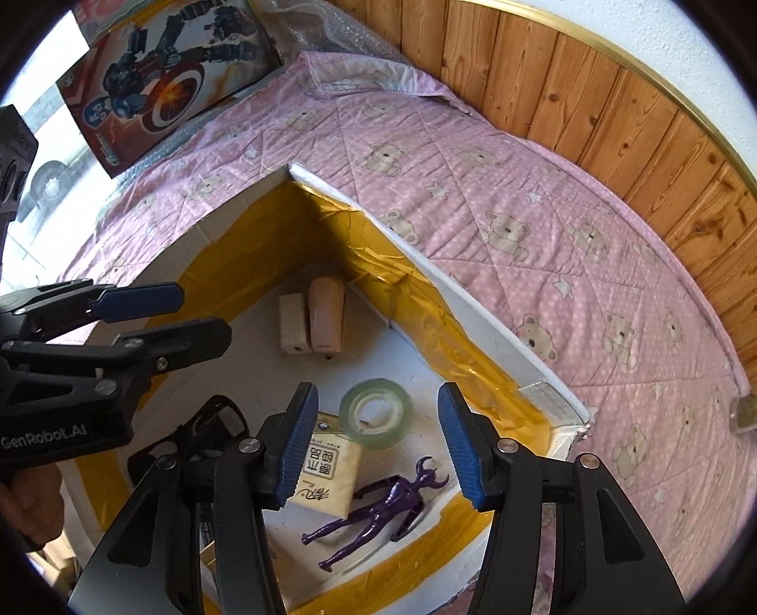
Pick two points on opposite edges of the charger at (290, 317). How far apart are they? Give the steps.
Actual size ≈ 4.9 cm
Edge pixels: (287, 294), (297, 354)
Size in the image = sqrt((297 - 287)^2 + (354 - 294)^2) = 61 px
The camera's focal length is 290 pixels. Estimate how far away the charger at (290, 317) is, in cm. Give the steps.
Distance from the camera = focal length * actual size / size in the image = 290 * 4.9 / 61 = 23.3 cm
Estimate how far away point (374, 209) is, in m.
0.303
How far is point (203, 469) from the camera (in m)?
0.066
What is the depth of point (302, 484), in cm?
17.4
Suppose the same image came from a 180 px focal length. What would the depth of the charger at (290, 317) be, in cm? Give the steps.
Distance from the camera = focal length * actual size / size in the image = 180 * 4.9 / 61 = 14.5 cm
